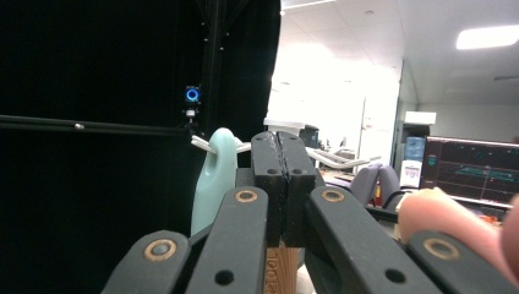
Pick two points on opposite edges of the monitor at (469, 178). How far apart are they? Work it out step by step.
Actual span ≈ 34.2 cm
Endpoints: (467, 201), (473, 139)
Apparent span = √((473 - 467)² + (201 - 139)²) = 62 px
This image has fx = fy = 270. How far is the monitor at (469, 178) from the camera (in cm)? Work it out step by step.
Depth = focal length · actual span / apparent span = 270 · 34.2 / 62 = 148.9 cm
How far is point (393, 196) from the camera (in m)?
3.041
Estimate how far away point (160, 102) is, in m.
1.262
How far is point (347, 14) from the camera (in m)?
3.230
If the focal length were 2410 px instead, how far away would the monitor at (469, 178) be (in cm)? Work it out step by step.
Depth = focal length · actual span / apparent span = 2410 · 34.2 / 62 = 1329.4 cm
